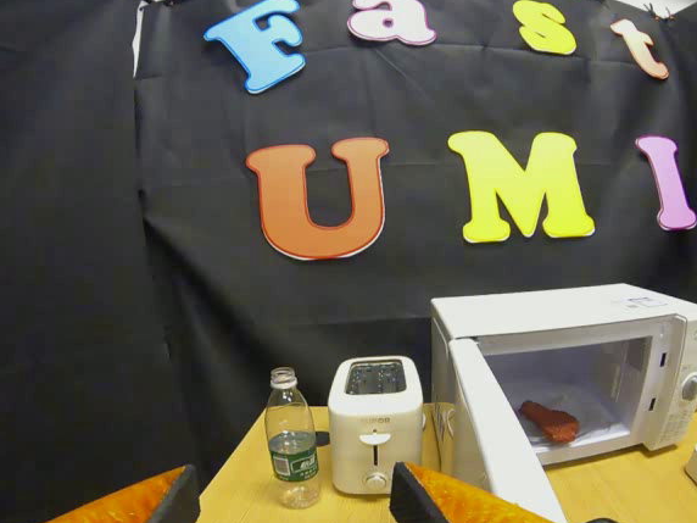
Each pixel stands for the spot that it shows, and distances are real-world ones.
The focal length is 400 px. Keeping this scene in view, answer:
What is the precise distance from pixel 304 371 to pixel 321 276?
0.773 feet

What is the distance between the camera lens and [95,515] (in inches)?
2.95

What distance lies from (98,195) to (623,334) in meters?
0.920

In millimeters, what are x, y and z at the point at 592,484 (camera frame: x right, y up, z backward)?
(343, -319, -364)

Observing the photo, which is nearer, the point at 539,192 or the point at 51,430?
the point at 51,430

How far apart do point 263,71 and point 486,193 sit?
609 millimetres

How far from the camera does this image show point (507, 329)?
1.368ft

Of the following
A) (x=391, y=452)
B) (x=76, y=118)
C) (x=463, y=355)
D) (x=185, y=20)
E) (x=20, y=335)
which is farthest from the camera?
(x=185, y=20)

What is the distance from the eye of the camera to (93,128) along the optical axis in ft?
2.124

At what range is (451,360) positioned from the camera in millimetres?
376

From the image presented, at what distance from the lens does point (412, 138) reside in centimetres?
83.0

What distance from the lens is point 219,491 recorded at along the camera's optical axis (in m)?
0.429

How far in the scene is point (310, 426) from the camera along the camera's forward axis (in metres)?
0.414

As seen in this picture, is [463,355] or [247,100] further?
[247,100]

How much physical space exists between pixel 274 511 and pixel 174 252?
24.32 inches

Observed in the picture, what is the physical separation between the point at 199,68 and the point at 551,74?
0.895 meters

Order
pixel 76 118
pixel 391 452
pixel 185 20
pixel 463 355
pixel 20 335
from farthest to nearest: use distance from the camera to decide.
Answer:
pixel 185 20 > pixel 76 118 > pixel 20 335 > pixel 391 452 > pixel 463 355

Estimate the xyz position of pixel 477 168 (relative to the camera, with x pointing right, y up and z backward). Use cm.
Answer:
(29.3, 24.1, -83.2)

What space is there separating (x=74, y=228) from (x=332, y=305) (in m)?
0.556

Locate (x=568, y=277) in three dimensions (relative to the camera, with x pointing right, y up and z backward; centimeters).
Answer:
(51.9, -2.8, -81.4)

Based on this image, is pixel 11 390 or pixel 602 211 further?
pixel 602 211

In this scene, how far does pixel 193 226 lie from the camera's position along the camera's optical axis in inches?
30.99

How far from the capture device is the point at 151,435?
0.694 m
